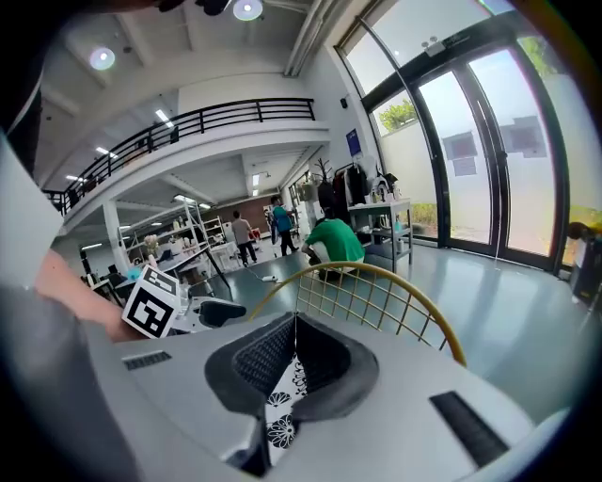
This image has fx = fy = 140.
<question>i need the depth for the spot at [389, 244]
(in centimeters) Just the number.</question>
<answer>186.5</answer>
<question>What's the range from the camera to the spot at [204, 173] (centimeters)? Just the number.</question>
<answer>327.4</answer>
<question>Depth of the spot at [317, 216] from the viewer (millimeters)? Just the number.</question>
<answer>3457</answer>
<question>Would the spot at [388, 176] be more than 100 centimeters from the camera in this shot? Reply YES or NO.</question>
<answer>YES</answer>
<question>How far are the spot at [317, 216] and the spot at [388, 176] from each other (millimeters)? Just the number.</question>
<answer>1905</answer>
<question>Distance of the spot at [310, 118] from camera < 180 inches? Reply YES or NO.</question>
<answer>YES</answer>
